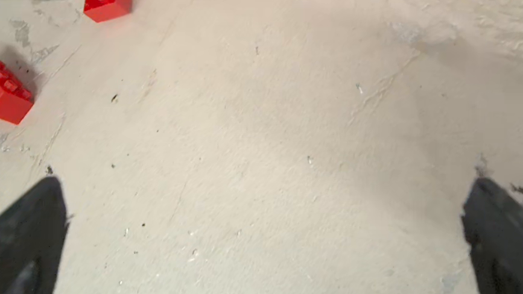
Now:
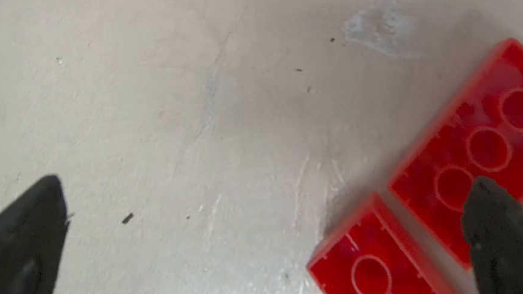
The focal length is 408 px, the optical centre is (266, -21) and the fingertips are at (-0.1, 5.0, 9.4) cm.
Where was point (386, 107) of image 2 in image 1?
out of view
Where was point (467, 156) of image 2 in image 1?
out of view
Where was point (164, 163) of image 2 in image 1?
out of view
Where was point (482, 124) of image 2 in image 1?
out of view
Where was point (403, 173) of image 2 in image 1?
out of view
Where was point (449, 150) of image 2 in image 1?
out of view
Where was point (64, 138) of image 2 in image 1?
[291, 228]
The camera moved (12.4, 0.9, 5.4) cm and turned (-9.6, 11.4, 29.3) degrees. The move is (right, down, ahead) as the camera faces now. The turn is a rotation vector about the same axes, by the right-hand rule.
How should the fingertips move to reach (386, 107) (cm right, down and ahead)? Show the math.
In image 1: out of view, so can't triangulate
Depth by eye ≈ 16.4 cm
Right of the camera ≈ 4.8 cm
Down from the camera ≈ 4.8 cm
From the fingertips = (right, down, depth) - fingertips = (4.8, 4.8, 16.4) - (-0.1, 5.0, 9.4) = (4.9, -0.2, 7.0) cm
Between the fingers? no
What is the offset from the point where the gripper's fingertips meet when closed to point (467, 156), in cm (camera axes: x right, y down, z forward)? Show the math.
In image 1: out of view, so can't triangulate
Depth by eye ≈ 13.2 cm
Right of the camera ≈ 6.5 cm
Down from the camera ≈ 5.4 cm
From the fingertips = (right, down, depth) - fingertips = (6.5, 5.4, 13.2) - (-0.1, 5.0, 9.4) = (6.6, 0.4, 3.8) cm
Between the fingers? no
